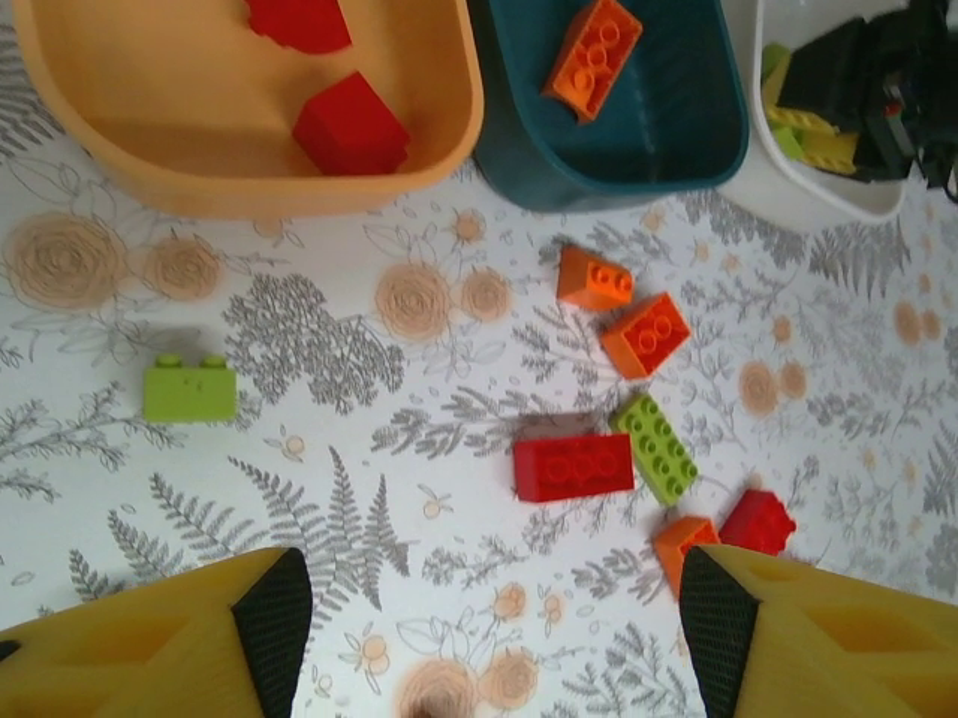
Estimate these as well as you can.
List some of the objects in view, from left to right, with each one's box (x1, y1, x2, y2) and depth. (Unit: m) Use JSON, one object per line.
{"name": "orange plastic bin", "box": [12, 0, 482, 220], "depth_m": 0.256}
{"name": "green toy brick", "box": [144, 355, 237, 423], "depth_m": 0.214}
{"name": "red toy brick", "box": [293, 72, 410, 175], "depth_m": 0.256}
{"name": "teal plastic bin", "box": [469, 0, 748, 212], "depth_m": 0.371}
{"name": "red toy brick", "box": [513, 434, 635, 503], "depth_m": 0.308}
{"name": "orange toy brick", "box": [543, 0, 644, 124], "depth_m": 0.340}
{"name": "orange toy brick", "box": [557, 245, 633, 311], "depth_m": 0.315}
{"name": "orange toy brick", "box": [602, 293, 690, 380], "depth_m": 0.335}
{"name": "green toy brick", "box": [611, 395, 699, 507], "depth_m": 0.344}
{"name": "red toy brick", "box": [718, 489, 796, 556], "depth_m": 0.367}
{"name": "green toy brick", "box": [769, 123, 804, 160], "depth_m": 0.384}

